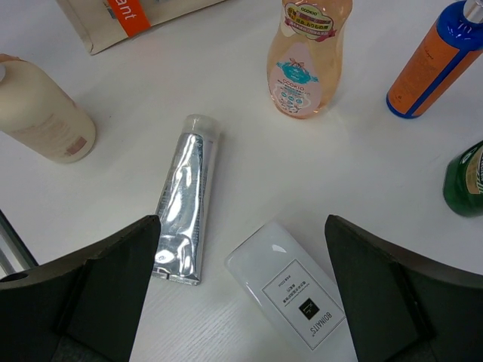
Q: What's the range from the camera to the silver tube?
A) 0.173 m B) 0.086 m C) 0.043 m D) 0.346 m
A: D) 0.346 m
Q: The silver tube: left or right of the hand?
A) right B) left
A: B) left
